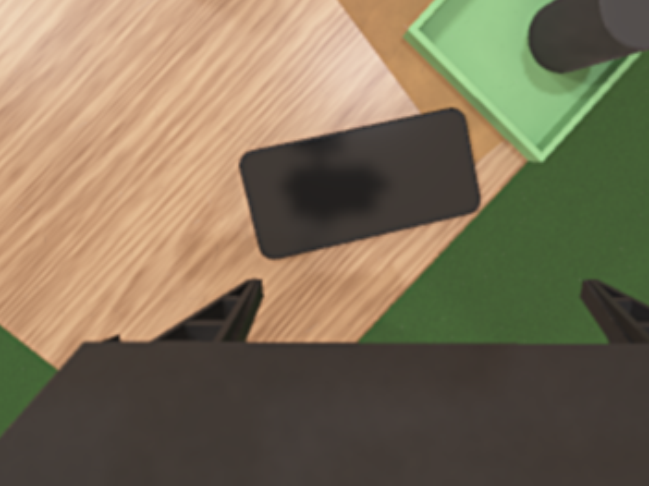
deeper of the cylinder at (611,15) and the tray at (500,37) = tray
the phone at (359,183) z distance from camera (centimetres) = 31
camera depth of pixel (63,202) (centimetres) = 32
